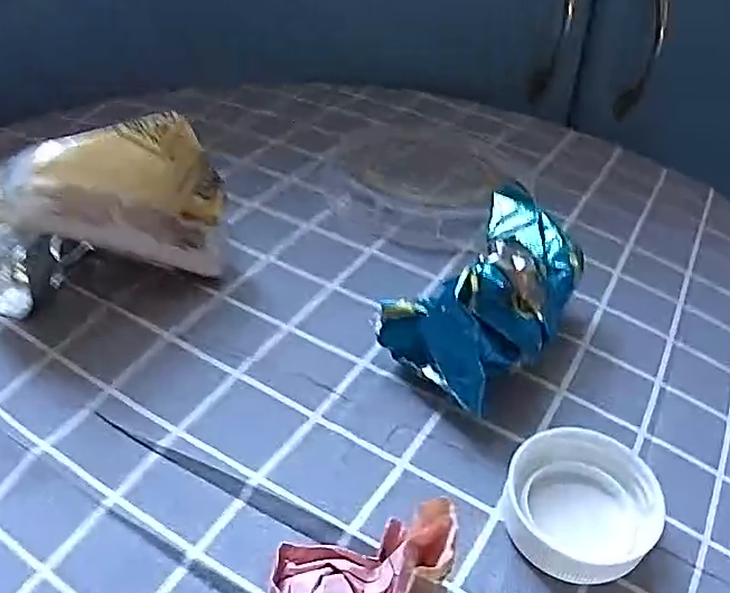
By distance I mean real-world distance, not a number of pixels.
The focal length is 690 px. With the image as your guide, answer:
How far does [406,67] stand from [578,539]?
1.040 feet

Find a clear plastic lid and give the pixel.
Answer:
(421, 173)

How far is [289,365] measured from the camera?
19.6 cm

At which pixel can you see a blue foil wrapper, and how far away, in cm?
[483,308], 18.0 cm

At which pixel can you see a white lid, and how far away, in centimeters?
(586, 504), 16.2 centimeters

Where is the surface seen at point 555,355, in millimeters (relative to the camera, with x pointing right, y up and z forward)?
(60, -17, 211)

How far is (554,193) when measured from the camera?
0.302 meters

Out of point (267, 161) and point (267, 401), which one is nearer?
point (267, 401)

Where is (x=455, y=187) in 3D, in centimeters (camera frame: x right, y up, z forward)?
(3.8, 4.8, 29.3)

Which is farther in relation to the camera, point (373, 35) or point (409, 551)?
point (373, 35)

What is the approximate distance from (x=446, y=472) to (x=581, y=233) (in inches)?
5.73

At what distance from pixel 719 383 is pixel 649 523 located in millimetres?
82

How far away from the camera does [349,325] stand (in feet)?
0.699

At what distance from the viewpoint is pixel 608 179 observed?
1.057 ft

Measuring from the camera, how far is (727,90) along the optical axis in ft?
1.436

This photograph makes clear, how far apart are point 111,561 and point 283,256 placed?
12.8 cm

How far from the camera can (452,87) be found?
16.23 inches

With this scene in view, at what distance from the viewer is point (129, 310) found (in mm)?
212

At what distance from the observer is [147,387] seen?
0.607 ft

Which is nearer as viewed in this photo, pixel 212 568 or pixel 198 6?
pixel 212 568
